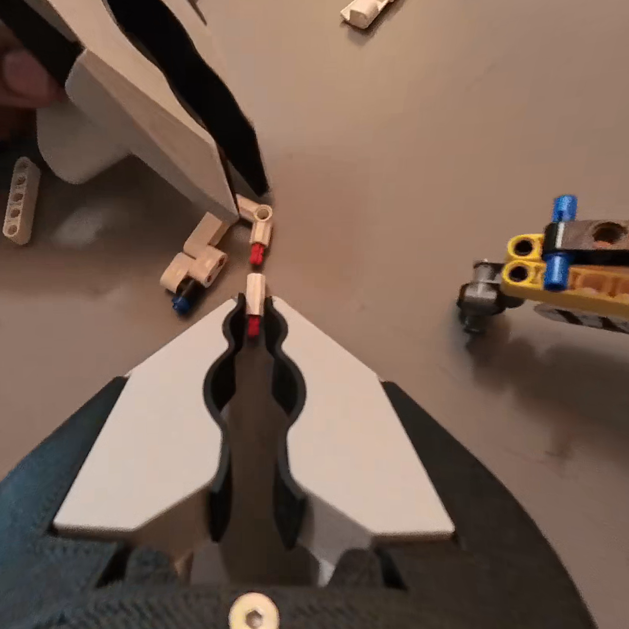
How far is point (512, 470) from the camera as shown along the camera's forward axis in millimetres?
139

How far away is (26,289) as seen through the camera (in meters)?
0.158

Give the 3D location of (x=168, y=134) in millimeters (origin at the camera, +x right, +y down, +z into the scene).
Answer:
(-46, -55, 124)

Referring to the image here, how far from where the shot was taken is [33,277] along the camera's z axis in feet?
0.524

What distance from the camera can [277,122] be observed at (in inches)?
7.19

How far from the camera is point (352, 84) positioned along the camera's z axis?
7.40 inches

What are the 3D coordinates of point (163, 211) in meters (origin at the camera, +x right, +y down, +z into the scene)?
(-0.065, -0.044, 0.169)

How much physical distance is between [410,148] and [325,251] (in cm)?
5.6

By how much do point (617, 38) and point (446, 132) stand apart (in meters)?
0.078

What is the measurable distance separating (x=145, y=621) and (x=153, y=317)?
123mm

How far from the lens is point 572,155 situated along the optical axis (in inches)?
6.90

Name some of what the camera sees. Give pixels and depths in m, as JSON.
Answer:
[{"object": "small white angled lego assembly", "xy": [207, 243], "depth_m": 0.156}, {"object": "short beam", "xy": [21, 201], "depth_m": 0.161}]

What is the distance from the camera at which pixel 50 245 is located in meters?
0.164

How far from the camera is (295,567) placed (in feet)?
0.421

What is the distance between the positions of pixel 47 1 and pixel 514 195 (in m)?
0.162
